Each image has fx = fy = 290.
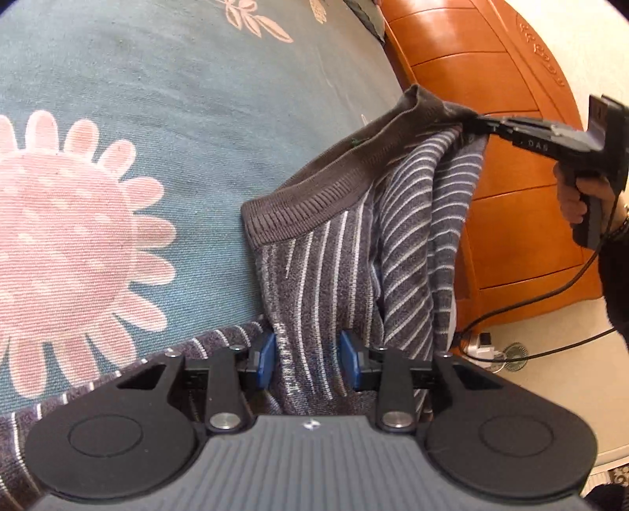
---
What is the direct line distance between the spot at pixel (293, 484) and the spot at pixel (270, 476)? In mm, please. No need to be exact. Approx. 5 mm.
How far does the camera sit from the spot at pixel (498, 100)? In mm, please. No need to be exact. Approx. 671 mm.
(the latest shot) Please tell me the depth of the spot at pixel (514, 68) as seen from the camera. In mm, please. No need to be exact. Approx. 633 mm.
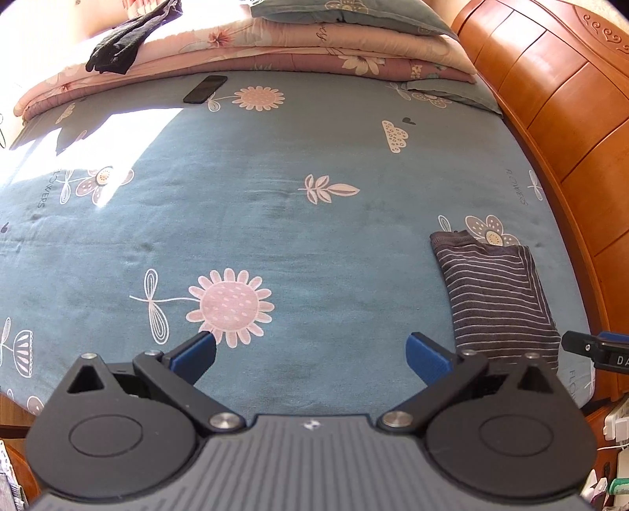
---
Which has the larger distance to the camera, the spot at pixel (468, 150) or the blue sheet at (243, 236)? The spot at pixel (468, 150).
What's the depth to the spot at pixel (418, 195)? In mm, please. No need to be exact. Approx. 610 mm.
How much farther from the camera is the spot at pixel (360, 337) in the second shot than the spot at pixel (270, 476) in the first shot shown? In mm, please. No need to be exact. 414 mm.
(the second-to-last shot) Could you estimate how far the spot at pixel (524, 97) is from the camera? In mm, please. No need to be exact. Approx. 635 mm.
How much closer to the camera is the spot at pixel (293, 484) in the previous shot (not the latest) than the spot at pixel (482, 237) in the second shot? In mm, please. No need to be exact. 539 mm.
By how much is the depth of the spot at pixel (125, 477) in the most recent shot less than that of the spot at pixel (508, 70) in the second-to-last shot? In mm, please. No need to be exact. 607 mm.
